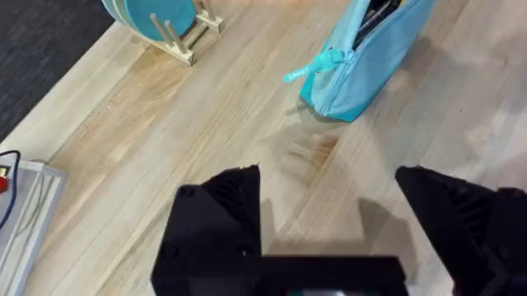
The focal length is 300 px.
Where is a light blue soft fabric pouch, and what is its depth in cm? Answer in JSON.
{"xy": [348, 73], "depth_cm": 30.1}
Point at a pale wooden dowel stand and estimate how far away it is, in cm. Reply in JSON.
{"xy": [176, 46], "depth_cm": 42.6}
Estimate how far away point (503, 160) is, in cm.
33.3
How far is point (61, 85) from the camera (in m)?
0.458
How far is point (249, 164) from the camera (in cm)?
37.3
